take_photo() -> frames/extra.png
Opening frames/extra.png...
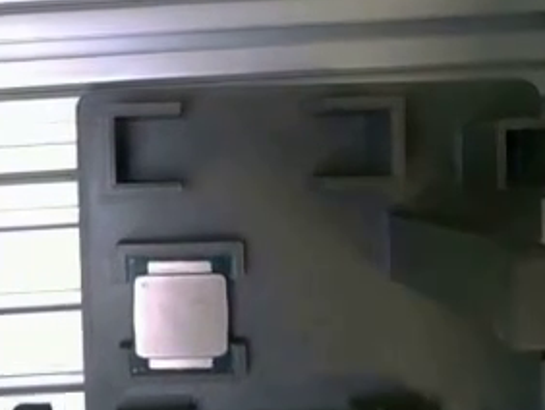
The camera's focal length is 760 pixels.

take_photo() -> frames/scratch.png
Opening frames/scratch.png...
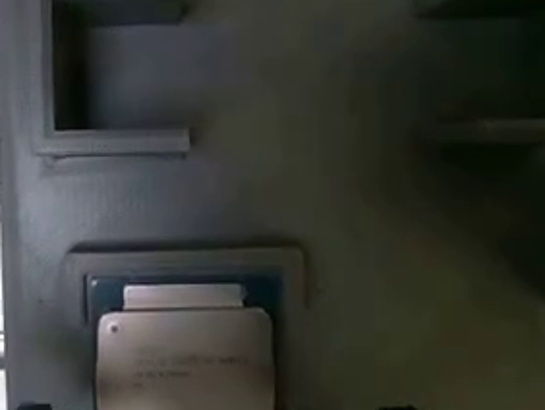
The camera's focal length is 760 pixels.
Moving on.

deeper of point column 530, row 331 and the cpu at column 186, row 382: point column 530, row 331
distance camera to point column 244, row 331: 18 cm
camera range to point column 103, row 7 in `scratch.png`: 16 cm
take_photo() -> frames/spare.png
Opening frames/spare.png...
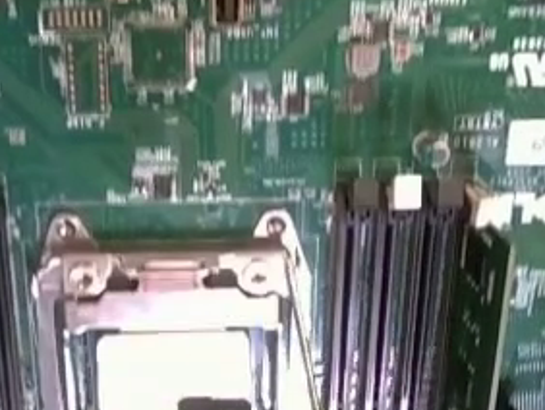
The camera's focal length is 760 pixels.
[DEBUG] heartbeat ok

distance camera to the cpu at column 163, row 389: 21 cm
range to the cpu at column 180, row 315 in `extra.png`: 34 cm
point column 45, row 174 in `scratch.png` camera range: 19 cm
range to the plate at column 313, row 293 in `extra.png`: 36 cm
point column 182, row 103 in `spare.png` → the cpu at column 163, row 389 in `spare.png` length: 8 cm
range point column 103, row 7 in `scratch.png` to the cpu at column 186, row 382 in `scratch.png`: 9 cm
